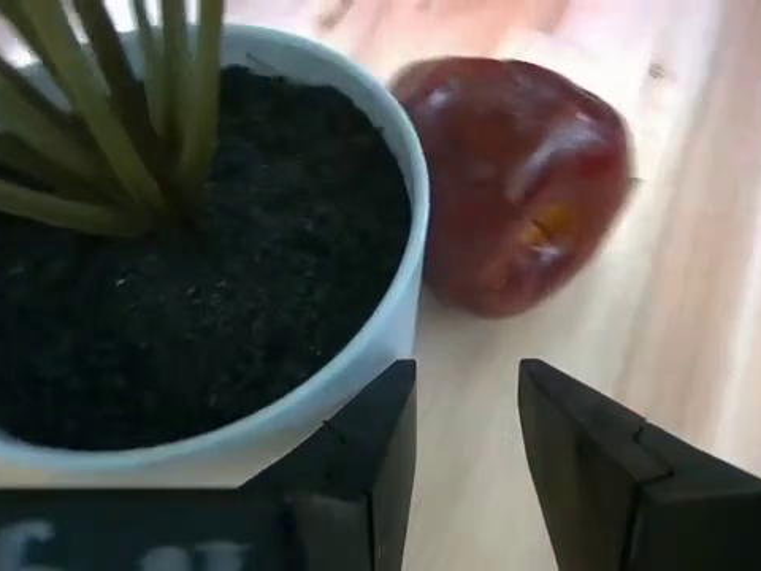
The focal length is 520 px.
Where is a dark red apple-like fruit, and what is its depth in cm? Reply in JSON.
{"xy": [527, 181], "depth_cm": 13.2}
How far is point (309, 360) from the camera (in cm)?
10.8
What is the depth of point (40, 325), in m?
0.109
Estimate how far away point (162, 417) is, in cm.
10.3
